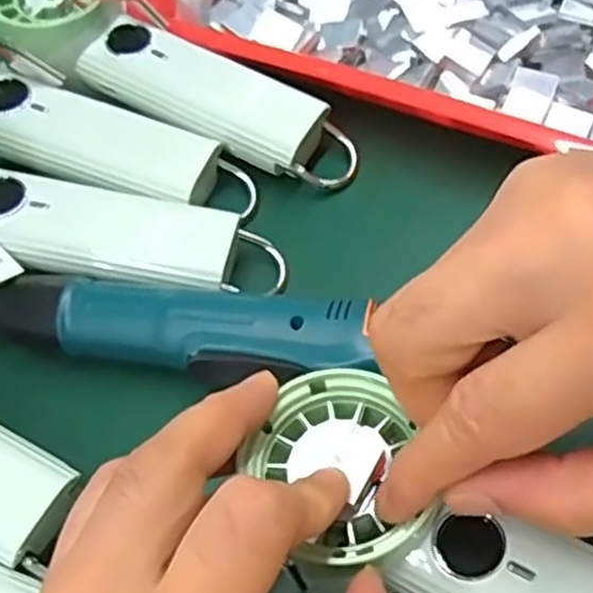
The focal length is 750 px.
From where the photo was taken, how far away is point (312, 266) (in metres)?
0.346

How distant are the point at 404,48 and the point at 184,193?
5.24 inches

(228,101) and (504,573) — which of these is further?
(228,101)

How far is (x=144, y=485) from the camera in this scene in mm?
183

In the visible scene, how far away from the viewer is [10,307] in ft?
1.003

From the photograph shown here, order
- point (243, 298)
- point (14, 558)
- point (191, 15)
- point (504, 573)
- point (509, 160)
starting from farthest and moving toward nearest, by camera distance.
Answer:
1. point (191, 15)
2. point (509, 160)
3. point (243, 298)
4. point (14, 558)
5. point (504, 573)

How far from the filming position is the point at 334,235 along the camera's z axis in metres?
0.350

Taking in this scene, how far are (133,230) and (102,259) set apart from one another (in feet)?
0.060

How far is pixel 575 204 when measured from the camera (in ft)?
0.544

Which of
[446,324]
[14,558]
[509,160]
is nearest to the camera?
[446,324]

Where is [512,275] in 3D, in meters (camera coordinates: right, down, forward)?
(0.049, -0.005, 0.169)

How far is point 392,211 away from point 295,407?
141mm

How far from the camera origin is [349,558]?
20.7 cm

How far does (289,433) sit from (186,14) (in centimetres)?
26.2

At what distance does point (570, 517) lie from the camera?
179mm

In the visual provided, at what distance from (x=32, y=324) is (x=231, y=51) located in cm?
16.7

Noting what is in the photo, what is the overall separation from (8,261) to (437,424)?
0.207 metres

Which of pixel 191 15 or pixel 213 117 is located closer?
pixel 213 117

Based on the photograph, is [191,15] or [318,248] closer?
[318,248]

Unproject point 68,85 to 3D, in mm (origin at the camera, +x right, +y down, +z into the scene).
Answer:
(-108, -100, 373)

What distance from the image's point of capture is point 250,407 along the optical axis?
220mm

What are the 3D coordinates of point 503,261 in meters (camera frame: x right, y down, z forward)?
(0.048, -0.008, 0.172)

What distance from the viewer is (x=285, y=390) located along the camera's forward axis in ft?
0.786
